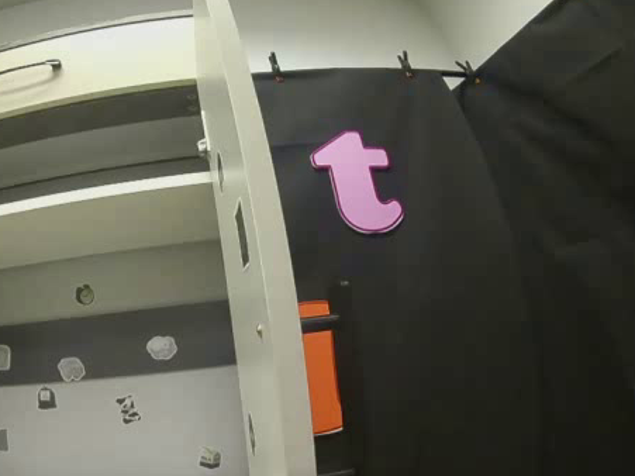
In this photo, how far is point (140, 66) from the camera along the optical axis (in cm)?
52.9

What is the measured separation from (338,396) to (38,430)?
0.604 metres

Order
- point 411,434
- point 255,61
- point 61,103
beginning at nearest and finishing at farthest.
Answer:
1. point 61,103
2. point 411,434
3. point 255,61

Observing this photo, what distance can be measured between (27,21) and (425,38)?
64.10 inches

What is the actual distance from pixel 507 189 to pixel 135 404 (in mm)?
980

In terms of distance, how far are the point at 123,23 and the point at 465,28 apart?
1.527 m

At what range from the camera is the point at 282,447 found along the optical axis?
193 millimetres

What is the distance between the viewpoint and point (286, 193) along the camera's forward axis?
39.19 inches

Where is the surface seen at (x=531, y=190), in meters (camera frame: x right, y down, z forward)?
(0.517, -0.147, 0.991)

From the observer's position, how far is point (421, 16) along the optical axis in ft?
5.720

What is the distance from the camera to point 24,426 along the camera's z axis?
0.593m

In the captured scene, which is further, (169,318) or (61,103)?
(169,318)

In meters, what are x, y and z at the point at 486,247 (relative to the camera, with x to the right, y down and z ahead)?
(0.394, 0.008, 0.998)

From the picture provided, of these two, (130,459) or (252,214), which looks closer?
(252,214)

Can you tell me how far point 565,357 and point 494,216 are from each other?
0.388m

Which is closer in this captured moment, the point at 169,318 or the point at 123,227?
the point at 123,227

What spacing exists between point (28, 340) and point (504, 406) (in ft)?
3.240

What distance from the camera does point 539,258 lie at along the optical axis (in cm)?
95.6

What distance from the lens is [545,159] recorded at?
0.963 metres

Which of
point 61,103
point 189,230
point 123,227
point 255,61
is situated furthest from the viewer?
point 255,61

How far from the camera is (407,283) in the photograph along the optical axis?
3.188 ft

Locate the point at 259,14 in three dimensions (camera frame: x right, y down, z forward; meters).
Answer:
(-0.145, -0.986, 1.547)

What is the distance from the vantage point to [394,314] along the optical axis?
0.950 m
